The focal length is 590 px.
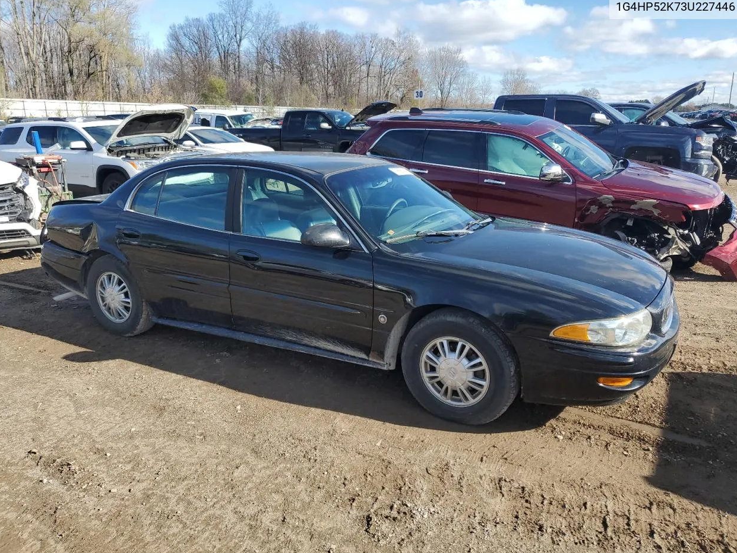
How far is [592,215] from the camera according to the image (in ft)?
21.4

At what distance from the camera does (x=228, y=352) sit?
483 centimetres

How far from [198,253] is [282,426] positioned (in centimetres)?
157

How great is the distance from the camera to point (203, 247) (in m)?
4.49

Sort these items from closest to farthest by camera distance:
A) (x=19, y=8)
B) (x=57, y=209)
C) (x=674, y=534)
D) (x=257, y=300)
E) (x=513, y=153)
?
(x=674, y=534) < (x=257, y=300) < (x=57, y=209) < (x=513, y=153) < (x=19, y=8)

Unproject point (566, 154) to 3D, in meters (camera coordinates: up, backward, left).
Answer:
(1.42, -6.87, -2.32)

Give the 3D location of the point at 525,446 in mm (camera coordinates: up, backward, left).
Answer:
(-996, -3443, -920)

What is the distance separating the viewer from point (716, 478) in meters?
3.09

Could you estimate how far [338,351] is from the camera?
408 cm

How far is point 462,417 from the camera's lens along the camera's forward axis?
143 inches

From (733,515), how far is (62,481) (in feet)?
11.2

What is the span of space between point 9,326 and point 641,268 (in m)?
5.44

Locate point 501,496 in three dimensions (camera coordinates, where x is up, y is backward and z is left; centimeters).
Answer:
(-112, -300, -68)

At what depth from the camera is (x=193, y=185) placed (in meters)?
4.78

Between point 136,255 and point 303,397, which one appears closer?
point 303,397

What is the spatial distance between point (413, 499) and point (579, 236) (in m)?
2.50

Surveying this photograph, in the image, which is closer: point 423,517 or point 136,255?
point 423,517

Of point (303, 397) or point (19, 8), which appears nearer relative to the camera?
point (303, 397)

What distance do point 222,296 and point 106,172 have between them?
7360 millimetres

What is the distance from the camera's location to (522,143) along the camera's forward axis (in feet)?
22.4

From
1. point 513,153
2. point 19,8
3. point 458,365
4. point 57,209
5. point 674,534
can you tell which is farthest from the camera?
point 19,8

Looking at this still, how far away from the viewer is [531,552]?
2621mm

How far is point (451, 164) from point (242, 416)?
14.4 feet
